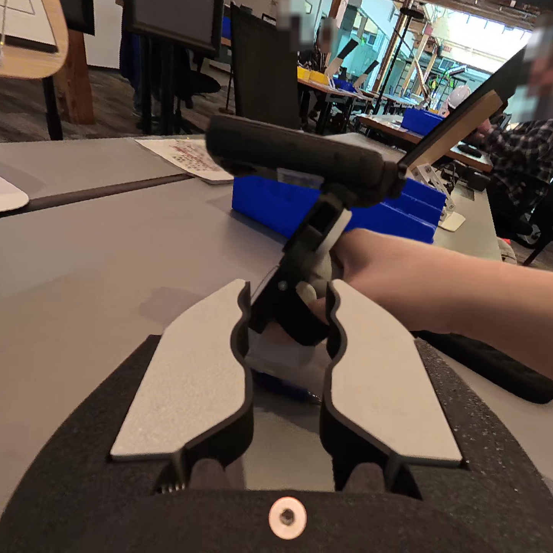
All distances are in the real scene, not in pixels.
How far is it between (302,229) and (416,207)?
41.4cm

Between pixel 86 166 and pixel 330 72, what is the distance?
4.77 meters

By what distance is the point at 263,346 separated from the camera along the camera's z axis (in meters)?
0.20

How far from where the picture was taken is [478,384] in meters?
0.30

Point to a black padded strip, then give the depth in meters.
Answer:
(500,372), 0.305 meters

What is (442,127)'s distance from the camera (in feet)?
2.20

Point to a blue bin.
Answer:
(380, 212)

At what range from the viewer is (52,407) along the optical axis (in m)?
0.18

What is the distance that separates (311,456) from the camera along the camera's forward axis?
0.20 metres

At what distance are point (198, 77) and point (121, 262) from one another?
2.97 m

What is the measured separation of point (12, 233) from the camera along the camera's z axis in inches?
12.08

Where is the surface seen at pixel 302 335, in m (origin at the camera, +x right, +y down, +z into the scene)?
(0.017, 0.039, 0.192)

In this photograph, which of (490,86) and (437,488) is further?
(490,86)

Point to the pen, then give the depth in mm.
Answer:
[281,387], 233 mm

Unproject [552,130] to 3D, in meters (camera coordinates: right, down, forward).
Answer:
(1.403, -0.725, 1.565)

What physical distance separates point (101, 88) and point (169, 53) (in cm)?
373.5

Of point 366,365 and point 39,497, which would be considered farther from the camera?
point 366,365

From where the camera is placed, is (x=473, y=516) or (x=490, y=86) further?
(x=490, y=86)

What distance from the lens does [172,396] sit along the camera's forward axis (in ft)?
0.24

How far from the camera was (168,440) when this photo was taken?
0.06 m
